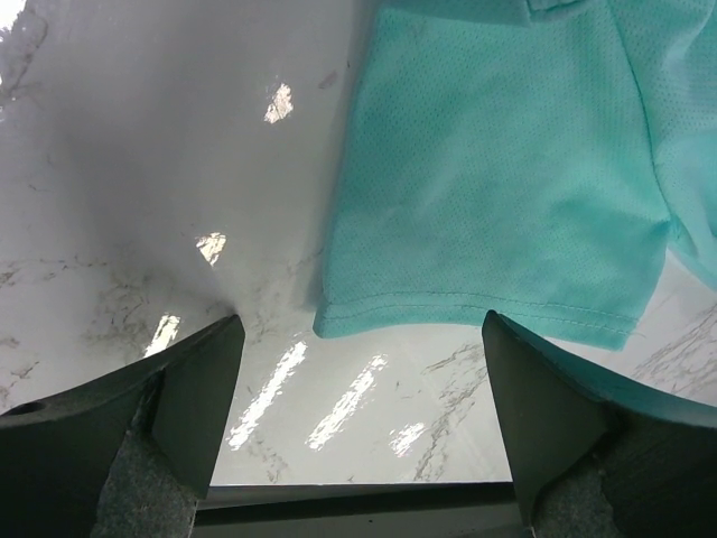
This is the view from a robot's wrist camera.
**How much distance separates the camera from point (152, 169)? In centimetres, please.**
11.1cm

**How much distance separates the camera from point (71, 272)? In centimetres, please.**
11.9cm

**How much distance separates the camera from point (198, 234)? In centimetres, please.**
12.7cm

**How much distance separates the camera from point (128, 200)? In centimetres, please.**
11.3cm

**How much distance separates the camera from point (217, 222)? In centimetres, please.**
12.7cm

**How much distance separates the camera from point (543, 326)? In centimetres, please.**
21.8cm

